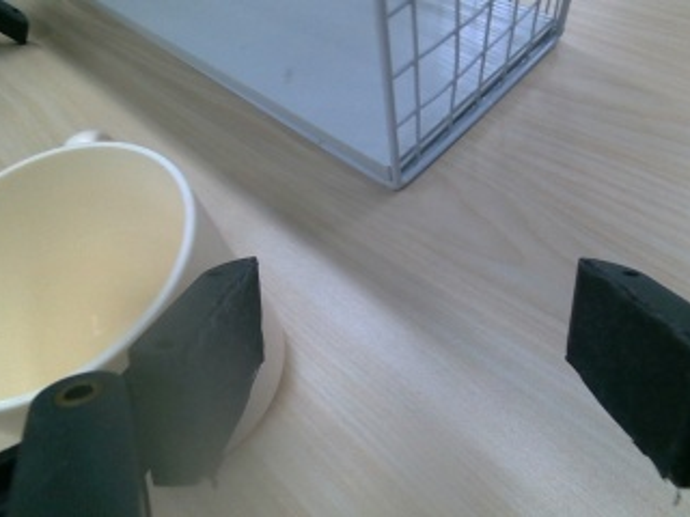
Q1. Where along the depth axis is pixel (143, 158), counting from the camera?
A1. 14.1 centimeters

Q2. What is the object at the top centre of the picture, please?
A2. A grey tray or basket with wire mesh

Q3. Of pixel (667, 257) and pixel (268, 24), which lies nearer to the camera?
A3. pixel (667, 257)

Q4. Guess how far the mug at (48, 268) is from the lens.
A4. 16.4 centimeters

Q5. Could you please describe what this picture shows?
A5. A robot gripper's two dark jaws are above a light wooden surface, with a white cup-like container on the left and a grey wire-sided tray or basket at the top.

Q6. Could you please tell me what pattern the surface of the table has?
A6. A light wood grain

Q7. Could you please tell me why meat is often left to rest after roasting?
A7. Resting helps the meat hold on to its juices when it is sliced.

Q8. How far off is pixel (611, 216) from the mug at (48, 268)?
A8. 22.9 centimeters

